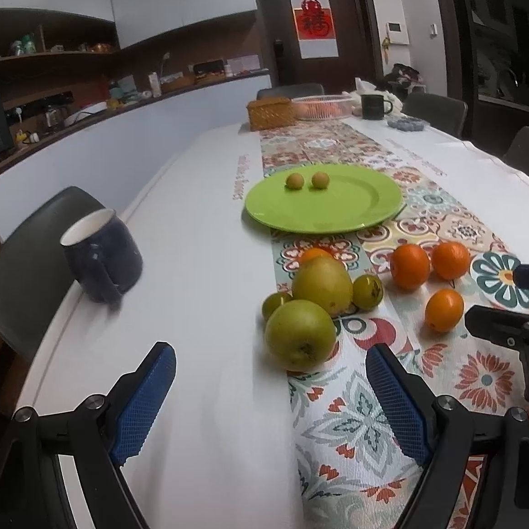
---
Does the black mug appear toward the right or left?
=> left
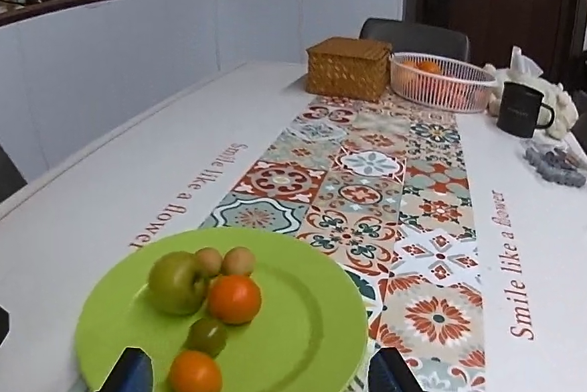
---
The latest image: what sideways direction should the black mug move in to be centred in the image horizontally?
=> left
